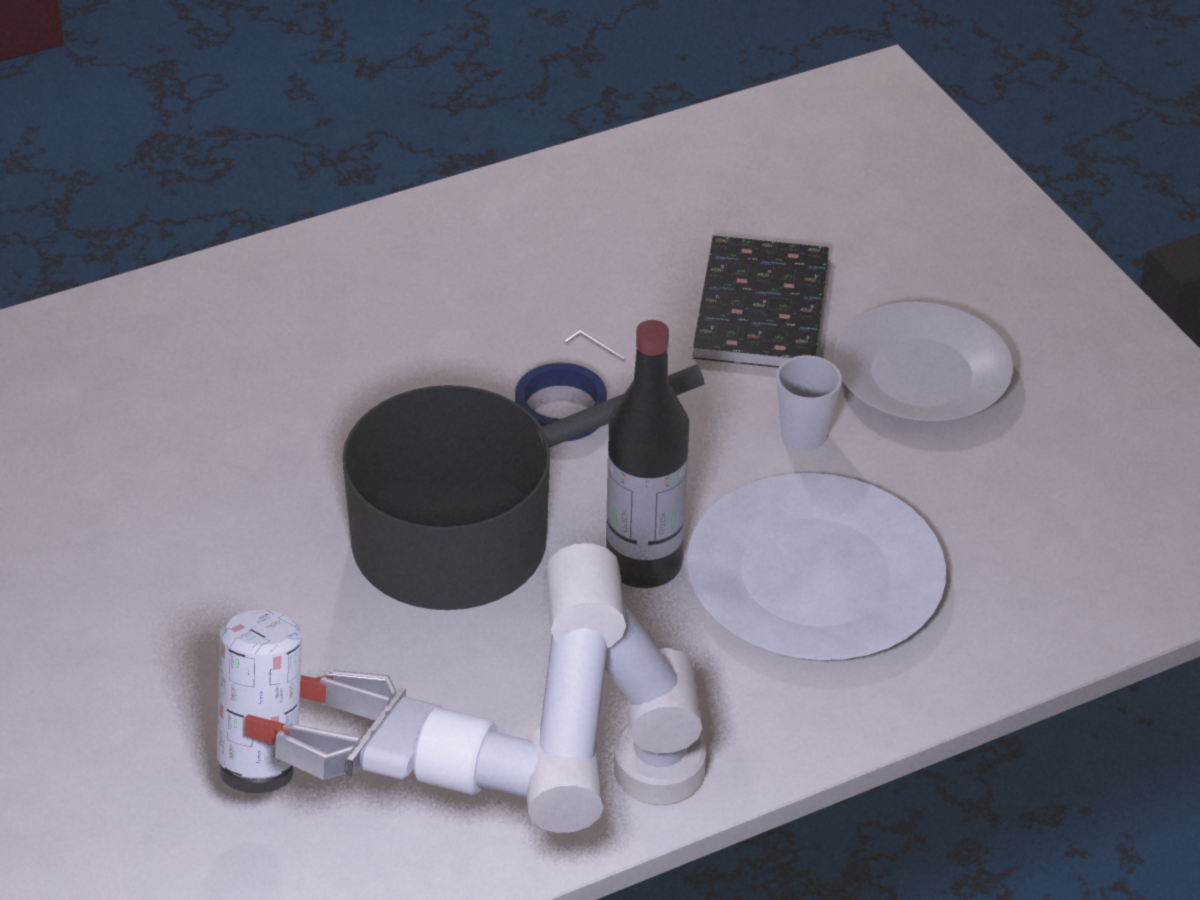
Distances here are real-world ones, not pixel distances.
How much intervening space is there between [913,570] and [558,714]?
51.2cm

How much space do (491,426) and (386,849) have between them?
48.5cm

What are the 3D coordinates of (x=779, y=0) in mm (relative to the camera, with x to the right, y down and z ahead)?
(297, -743, 4447)

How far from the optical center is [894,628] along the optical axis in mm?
2574

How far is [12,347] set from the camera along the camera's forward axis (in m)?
2.865

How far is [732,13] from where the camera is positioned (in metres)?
4.418

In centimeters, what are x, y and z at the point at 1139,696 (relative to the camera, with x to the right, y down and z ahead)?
(67.4, 30.8, 335.9)

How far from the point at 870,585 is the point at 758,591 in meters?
0.110

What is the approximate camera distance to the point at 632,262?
298.2 cm

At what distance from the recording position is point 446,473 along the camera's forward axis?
2731mm

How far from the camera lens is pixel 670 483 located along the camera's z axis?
2.535 m

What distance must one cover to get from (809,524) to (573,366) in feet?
1.040

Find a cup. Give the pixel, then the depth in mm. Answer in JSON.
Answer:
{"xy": [806, 400], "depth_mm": 2707}

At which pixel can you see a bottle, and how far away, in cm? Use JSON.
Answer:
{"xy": [648, 468], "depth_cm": 251.2}

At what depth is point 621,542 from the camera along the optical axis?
8.504 feet

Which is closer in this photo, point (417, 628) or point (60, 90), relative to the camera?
point (417, 628)

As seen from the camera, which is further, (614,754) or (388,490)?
(388,490)

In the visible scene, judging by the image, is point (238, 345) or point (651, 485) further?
point (238, 345)

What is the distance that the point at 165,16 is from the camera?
4.387 m
